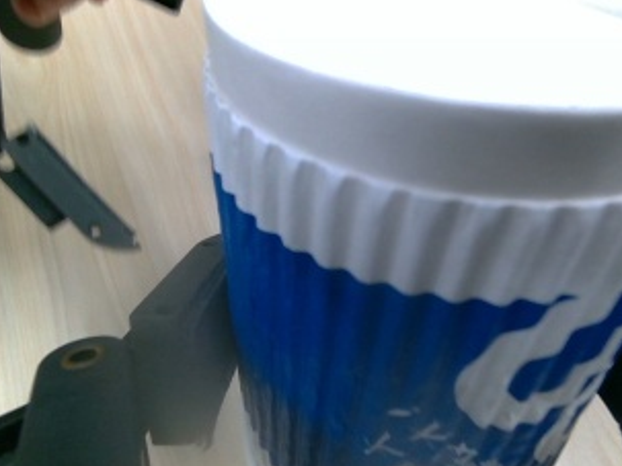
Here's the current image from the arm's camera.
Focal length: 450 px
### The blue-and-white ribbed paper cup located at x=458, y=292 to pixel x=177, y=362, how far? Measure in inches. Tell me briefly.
1.7 in

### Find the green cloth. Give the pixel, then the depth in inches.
I can't see the green cloth here.

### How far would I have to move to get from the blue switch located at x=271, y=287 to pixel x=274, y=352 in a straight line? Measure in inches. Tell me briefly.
I can't spot any blue switch.

